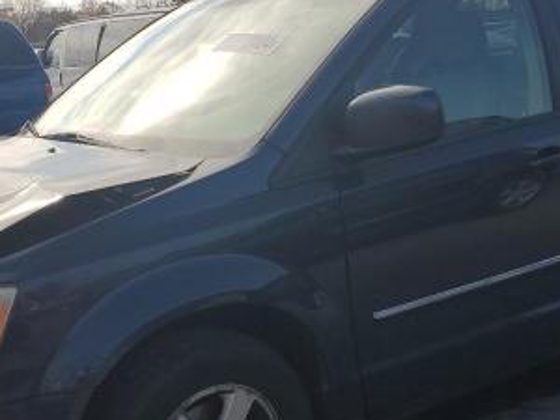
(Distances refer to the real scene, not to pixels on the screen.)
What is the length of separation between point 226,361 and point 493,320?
1150 millimetres

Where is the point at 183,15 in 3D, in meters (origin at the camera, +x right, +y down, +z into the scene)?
(-0.42, -0.85, 4.05)

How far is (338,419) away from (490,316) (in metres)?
0.72

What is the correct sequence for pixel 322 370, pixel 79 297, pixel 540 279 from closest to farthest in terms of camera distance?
pixel 79 297 < pixel 322 370 < pixel 540 279

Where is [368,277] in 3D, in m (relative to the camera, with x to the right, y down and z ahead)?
(0.28, 0.22, 2.90)

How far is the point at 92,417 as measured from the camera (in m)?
2.45

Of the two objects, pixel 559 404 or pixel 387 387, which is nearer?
pixel 387 387

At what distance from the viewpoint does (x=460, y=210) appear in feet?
10.2

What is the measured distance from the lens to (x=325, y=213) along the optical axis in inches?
110

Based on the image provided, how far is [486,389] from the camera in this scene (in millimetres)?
3967

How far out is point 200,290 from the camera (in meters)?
2.53

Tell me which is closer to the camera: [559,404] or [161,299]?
[161,299]

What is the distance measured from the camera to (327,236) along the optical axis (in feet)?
9.19

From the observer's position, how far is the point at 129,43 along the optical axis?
418 centimetres

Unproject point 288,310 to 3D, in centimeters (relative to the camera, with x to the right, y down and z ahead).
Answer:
(3, 30, 271)

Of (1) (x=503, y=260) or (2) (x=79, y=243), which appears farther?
(1) (x=503, y=260)

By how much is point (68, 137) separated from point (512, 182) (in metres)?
1.71

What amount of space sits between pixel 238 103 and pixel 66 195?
28.3 inches

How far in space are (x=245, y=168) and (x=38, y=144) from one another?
1.18m

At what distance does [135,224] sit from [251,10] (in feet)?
4.61

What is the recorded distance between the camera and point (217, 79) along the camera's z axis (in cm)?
328

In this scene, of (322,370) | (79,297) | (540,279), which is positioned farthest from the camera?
(540,279)

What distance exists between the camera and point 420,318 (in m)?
3.04
